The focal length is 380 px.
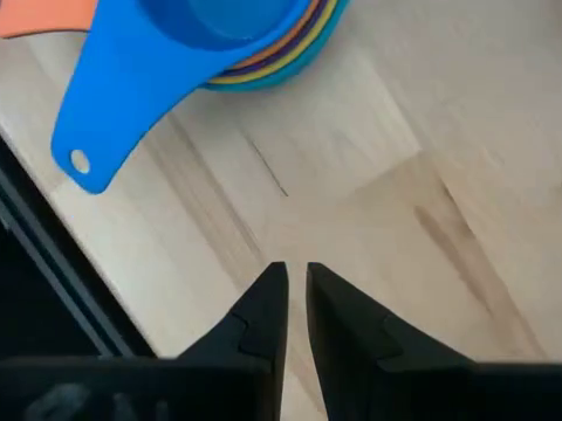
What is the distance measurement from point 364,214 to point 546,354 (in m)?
0.112

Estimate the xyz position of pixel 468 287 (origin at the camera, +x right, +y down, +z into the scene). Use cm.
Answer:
(9.1, 3.7, 19.1)

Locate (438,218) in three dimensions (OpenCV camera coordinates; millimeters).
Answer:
(75, 4, 186)

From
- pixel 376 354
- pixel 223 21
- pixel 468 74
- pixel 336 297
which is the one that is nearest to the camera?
pixel 376 354

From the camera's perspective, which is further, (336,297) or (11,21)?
(11,21)

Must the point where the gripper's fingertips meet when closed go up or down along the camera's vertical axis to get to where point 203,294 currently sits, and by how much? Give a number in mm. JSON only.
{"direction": "down", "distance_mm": 28}

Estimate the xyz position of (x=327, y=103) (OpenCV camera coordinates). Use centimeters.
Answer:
(2.2, -5.1, 18.2)

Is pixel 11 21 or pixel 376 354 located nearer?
pixel 376 354

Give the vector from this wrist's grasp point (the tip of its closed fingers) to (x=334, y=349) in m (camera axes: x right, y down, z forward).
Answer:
(0.007, 0.011, -0.029)

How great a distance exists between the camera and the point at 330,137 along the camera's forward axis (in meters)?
0.185

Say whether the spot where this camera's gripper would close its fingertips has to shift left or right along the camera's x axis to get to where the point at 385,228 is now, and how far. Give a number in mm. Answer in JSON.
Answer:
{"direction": "right", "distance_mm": 47}

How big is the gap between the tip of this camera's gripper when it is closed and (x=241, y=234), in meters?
0.093

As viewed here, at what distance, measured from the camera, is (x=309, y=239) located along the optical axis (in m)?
0.196

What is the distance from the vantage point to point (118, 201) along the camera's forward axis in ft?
0.670

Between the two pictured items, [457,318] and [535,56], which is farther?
[457,318]

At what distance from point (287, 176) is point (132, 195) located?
85 millimetres

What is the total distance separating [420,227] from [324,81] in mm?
83

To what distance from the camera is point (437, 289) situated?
0.634 feet

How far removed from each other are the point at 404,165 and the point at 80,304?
0.192 meters

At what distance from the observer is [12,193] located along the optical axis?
205mm

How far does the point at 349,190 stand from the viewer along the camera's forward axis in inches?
7.46

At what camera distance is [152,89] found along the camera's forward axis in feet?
0.425

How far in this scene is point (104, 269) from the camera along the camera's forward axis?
213mm

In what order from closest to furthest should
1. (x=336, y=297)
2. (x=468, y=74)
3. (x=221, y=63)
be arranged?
(x=336, y=297) → (x=221, y=63) → (x=468, y=74)

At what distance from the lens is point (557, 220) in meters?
0.180

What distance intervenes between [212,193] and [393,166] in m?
0.091

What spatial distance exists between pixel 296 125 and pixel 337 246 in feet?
0.208
